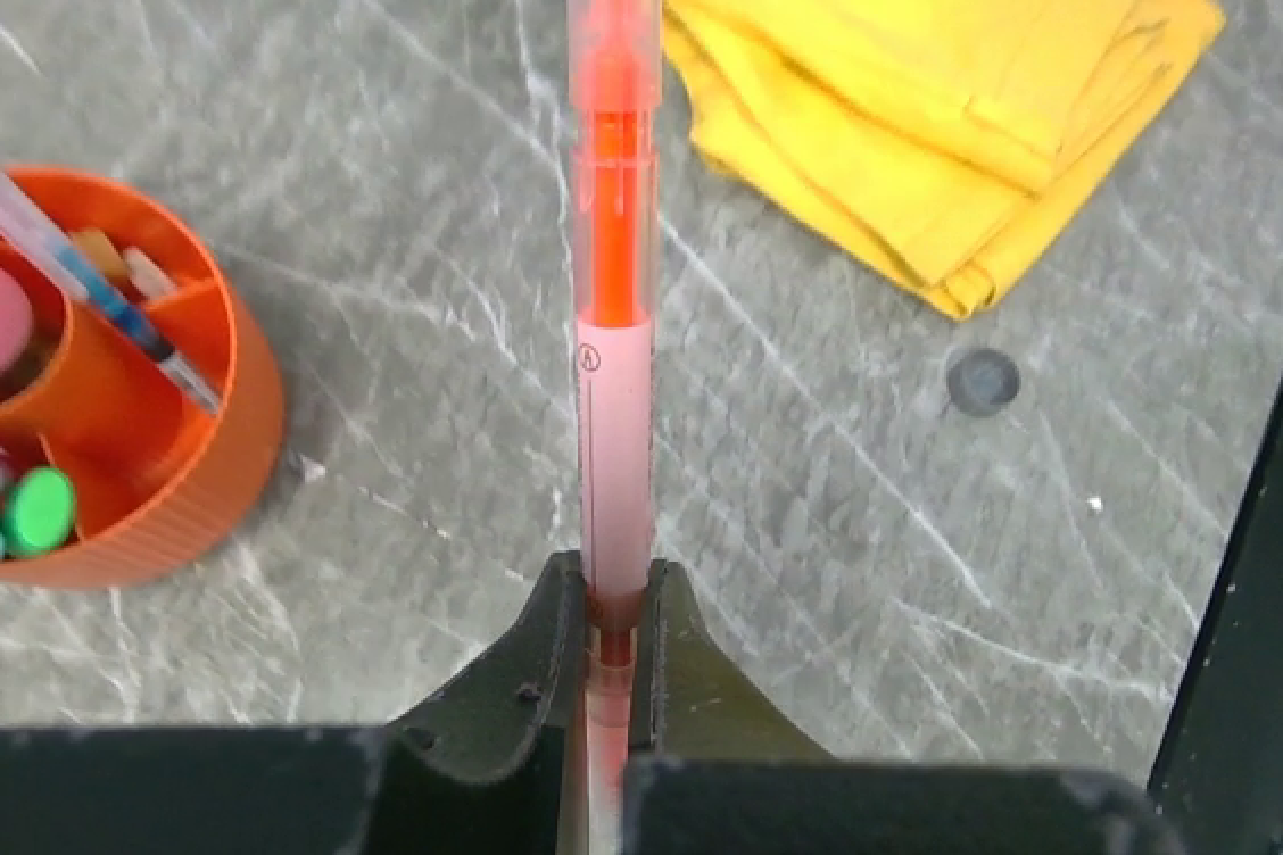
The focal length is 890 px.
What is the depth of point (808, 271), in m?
0.464
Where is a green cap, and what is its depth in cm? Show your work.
Pixel: (39, 512)
Edges: (37, 469), (37, 553)
Apparent size = 553 - 469 = 84 px
Actual size ≈ 2.6 cm
Depth = focal length × actual size / apparent size = 890 × 2.6 / 84 = 27.5 cm
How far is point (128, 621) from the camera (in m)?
0.378
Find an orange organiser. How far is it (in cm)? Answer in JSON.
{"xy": [164, 512], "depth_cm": 31.0}
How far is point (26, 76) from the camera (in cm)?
43.2
